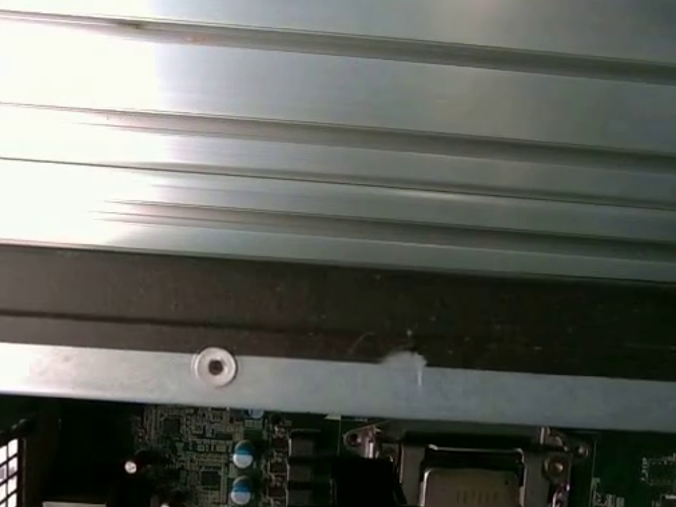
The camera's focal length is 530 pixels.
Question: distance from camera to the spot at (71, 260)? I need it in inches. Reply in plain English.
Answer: 2.4 in, roughly.

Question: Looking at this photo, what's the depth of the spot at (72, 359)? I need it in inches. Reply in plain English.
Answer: It's 2.5 in away.

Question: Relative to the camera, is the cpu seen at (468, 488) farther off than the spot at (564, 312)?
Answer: yes

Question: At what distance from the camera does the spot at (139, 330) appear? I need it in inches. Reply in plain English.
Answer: It's 2.5 in away.

